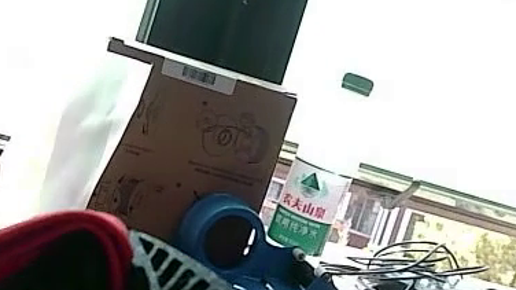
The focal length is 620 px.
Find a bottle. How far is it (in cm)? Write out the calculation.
Location: (336, 117)
Endpoints: (296, 156), (355, 170)
Span in pixels = √((355 − 296)² + (170 − 156)²) = 61 px
Real span ≈ 8.8 cm
Distance = focal length × real span / span in pixels = 620 × 8.8 / 61 = 89.4 cm
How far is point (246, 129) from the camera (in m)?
0.854
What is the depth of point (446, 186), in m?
1.355
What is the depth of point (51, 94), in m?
1.158
